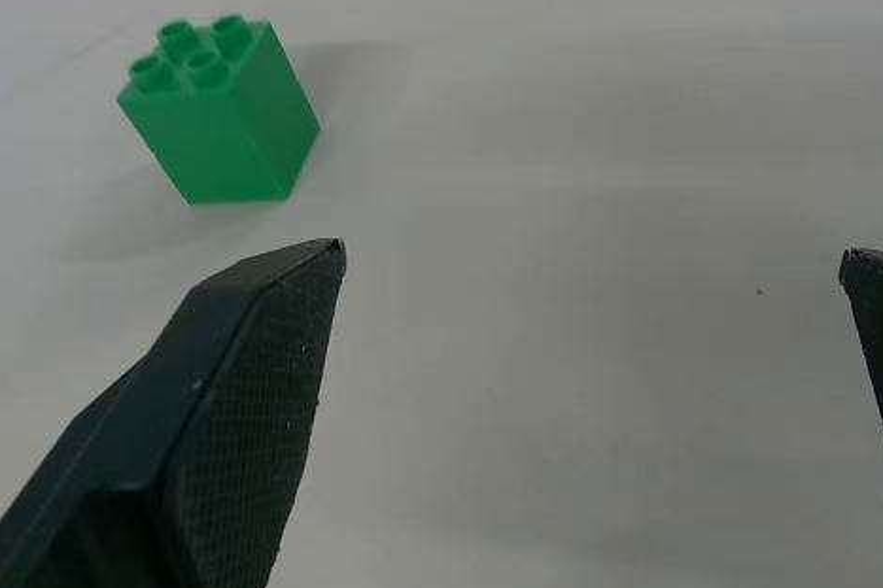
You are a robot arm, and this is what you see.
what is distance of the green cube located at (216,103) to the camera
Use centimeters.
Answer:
19.0
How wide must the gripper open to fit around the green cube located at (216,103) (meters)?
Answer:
0.044
